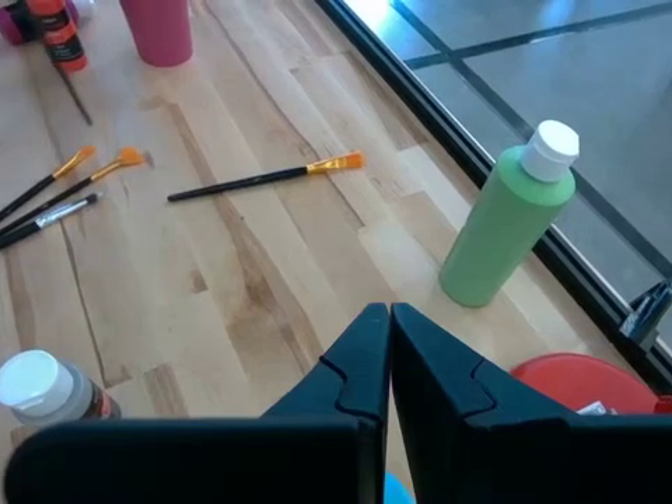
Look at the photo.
Question: How far does the camera sit from point (198,95) in mm?
Answer: Roughly 485 millimetres.

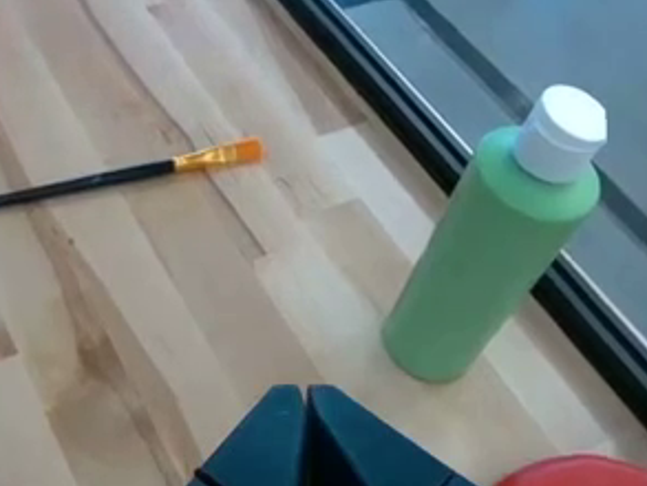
Question: How far does the camera sit from point (438,323) in mm?
Answer: Roughly 344 millimetres.

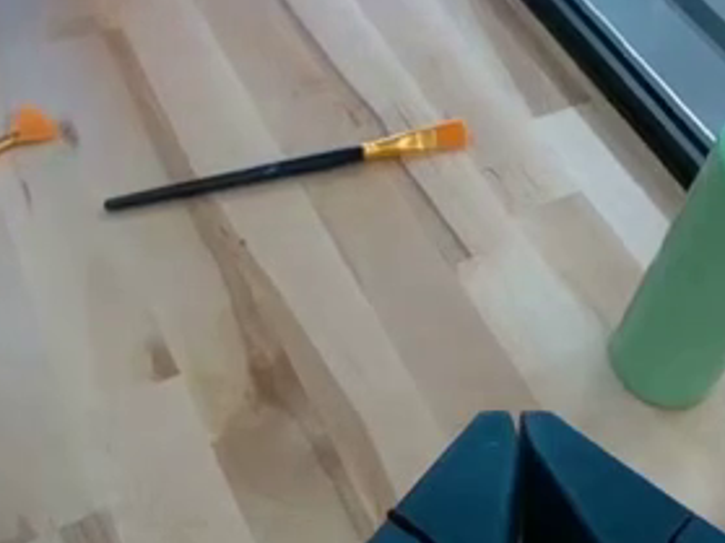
Question: How far does the camera sit from point (695,107) in mm?
Answer: Roughly 1703 millimetres.

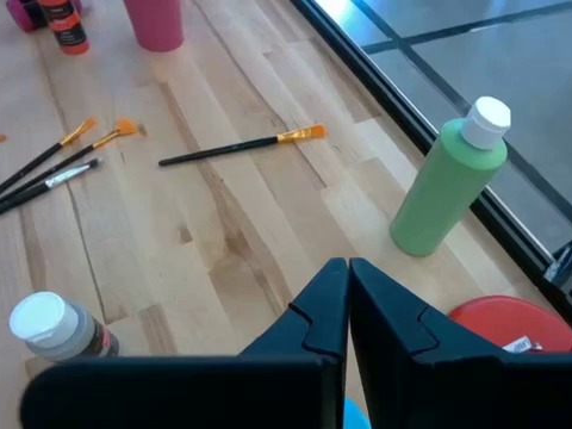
Question: How far does the camera sit from point (174,348) in mm?
Answer: Roughly 313 millimetres.

